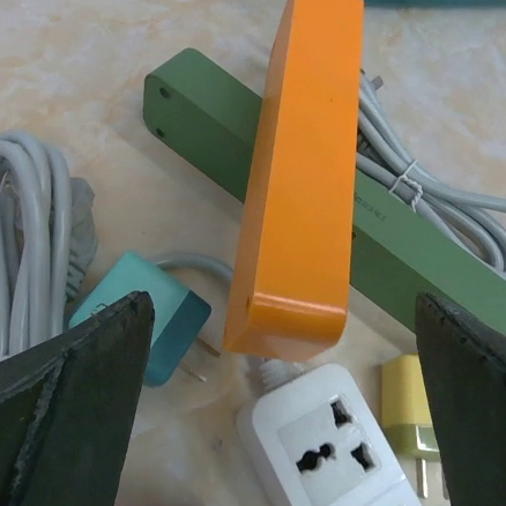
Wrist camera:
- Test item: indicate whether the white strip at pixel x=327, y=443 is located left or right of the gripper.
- I'm going with right.
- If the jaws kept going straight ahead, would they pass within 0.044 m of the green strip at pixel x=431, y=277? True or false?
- false
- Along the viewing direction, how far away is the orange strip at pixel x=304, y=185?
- Roughly 0.168 m.
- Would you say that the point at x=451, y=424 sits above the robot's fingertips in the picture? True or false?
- False.
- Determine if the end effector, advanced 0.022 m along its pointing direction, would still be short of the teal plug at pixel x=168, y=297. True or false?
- true
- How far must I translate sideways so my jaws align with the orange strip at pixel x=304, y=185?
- 0.007 m right.
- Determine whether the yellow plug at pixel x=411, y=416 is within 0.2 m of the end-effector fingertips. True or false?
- true
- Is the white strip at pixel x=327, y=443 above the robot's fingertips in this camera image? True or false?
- False.
